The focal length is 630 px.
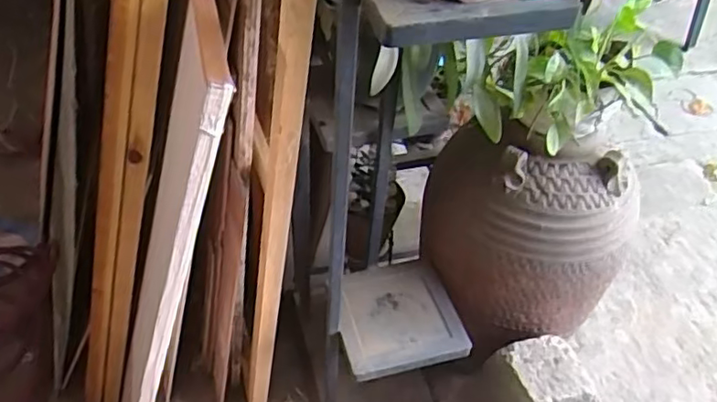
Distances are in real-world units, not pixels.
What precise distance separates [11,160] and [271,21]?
111.1 centimetres

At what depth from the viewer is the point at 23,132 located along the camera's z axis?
175.8 cm

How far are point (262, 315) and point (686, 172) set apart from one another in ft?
5.10

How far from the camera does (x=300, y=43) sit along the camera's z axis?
698 mm

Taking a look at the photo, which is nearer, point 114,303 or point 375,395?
point 114,303

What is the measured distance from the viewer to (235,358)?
1.29 meters

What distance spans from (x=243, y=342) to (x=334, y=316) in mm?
325

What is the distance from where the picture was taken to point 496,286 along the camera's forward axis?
1058 mm

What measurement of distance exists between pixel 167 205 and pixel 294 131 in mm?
382

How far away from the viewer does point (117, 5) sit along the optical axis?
0.71m

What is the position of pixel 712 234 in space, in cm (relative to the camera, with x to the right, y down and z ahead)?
(100.2, 9.4, 176.9)

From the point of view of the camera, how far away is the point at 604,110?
36.87 inches

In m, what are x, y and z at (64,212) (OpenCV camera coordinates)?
(-0.593, 0.023, 1.262)

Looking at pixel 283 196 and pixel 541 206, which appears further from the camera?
pixel 541 206

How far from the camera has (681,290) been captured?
63.44 inches

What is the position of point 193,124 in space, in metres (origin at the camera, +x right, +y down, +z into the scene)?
(-0.244, -0.113, 0.926)

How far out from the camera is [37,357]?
52.15 inches

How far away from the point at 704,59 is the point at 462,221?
198.6 cm

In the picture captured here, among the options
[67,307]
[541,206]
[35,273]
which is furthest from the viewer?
[35,273]

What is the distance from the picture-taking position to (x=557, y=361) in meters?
1.06

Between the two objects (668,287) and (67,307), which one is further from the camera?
(668,287)

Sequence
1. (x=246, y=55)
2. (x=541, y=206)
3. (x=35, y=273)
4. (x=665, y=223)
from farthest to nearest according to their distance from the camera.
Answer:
(x=665, y=223)
(x=35, y=273)
(x=541, y=206)
(x=246, y=55)

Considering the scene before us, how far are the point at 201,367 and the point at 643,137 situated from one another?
1.58m
